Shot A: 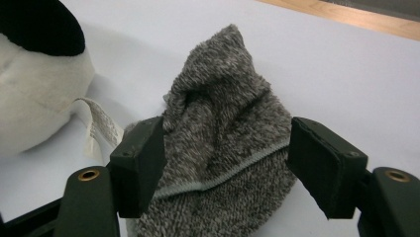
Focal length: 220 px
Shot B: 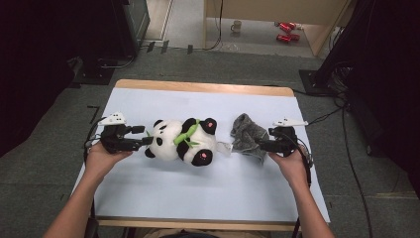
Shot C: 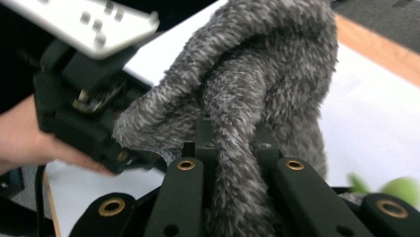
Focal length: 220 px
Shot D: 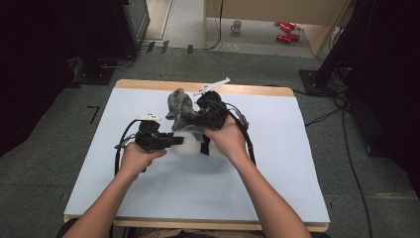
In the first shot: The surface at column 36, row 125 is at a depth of 7.4 inches.
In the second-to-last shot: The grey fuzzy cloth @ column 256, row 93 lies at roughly 3.5 inches from the camera.
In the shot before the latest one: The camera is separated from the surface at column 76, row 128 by 5.7 inches.
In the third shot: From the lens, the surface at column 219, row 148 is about 3.2 inches away.
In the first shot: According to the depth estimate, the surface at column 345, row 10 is 12.5 inches from the camera.
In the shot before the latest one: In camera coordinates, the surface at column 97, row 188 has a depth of 12.2 inches.
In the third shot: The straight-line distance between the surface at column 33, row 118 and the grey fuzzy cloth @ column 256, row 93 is 6.9 inches.
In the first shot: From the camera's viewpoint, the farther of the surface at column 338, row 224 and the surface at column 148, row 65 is the surface at column 148, row 65.
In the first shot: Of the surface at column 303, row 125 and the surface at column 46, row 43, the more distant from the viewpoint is the surface at column 46, row 43.
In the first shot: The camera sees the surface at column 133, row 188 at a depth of 2.7 inches.
